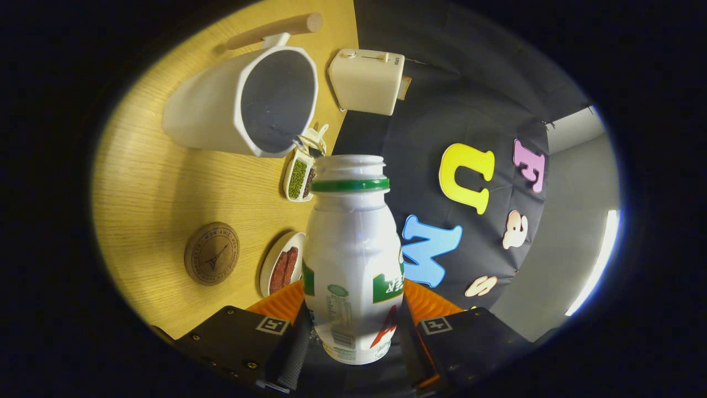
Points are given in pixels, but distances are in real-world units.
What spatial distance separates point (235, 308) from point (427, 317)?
105mm

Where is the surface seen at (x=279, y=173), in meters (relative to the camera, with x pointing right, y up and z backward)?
(-0.141, 0.066, -0.300)

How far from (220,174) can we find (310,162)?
10.10 inches

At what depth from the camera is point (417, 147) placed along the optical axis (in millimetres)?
717

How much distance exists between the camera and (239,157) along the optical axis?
184mm

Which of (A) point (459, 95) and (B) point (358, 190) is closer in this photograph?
(B) point (358, 190)

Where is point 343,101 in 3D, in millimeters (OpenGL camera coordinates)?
(-39, 335, -427)

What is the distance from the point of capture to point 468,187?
0.733 metres

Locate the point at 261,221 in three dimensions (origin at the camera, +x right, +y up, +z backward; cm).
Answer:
(-16.7, -3.1, -28.2)

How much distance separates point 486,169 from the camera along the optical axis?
2.380 feet

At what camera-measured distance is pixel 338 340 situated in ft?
0.289

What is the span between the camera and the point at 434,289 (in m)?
0.777

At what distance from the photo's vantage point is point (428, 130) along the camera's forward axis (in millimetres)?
710

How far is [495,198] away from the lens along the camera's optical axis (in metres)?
0.738

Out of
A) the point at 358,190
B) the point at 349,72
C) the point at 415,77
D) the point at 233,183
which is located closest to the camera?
the point at 358,190

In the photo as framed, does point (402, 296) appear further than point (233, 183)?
No

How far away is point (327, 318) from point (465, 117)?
1033 millimetres

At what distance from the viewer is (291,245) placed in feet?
1.143

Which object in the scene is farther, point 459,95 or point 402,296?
point 459,95

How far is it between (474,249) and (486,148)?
0.593 m

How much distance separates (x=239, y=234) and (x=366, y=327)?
0.229m

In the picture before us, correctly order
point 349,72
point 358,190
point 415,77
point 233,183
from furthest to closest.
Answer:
point 415,77 > point 349,72 > point 233,183 > point 358,190

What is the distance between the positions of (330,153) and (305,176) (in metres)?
0.249
